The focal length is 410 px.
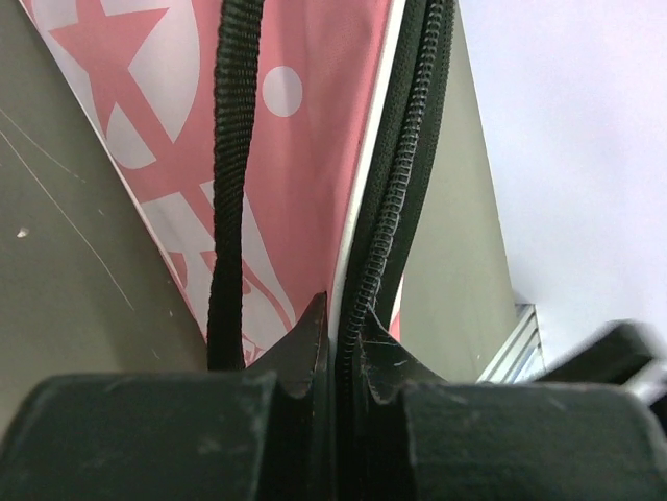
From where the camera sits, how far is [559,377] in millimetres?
184

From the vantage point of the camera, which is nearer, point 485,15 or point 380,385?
point 380,385

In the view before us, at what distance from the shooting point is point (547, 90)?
56.2 centimetres

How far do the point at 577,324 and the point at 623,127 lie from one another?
1.006 ft

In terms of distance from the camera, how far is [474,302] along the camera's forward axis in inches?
21.03

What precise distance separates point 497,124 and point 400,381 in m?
0.626

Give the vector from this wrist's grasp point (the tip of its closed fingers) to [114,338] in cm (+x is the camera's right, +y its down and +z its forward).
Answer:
(-12.1, 2.8, 6.7)

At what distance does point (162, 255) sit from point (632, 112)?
580 millimetres

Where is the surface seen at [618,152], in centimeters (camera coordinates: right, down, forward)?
(37.2, -13.1, 53.5)

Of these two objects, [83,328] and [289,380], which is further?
[83,328]

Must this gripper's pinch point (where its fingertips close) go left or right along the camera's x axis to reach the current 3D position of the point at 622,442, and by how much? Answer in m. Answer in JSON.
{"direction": "right", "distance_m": 0.020}

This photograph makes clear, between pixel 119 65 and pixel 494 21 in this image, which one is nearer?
pixel 119 65

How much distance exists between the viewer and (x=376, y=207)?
0.104 meters

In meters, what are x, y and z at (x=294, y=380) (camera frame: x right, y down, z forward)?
(-0.008, 0.024, 0.075)

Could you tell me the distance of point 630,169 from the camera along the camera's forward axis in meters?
0.534

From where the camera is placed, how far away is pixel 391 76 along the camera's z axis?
0.101m

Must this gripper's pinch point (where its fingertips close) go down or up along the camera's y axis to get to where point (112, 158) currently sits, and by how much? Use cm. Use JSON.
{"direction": "up", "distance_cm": 7.0}

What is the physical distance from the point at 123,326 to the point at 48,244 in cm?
5.5

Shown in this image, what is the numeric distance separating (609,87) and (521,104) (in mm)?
108

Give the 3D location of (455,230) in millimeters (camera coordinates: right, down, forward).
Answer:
(145, -26, 505)

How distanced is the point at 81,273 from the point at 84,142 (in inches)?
2.70

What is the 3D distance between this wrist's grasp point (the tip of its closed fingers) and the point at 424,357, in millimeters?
318

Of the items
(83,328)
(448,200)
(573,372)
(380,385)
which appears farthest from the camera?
(448,200)

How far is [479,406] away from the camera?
3.2 cm

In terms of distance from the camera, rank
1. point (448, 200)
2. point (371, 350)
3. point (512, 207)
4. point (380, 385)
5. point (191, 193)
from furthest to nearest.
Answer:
point (512, 207), point (448, 200), point (191, 193), point (371, 350), point (380, 385)

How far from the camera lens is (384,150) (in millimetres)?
102

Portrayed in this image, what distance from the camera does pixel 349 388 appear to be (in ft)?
0.228
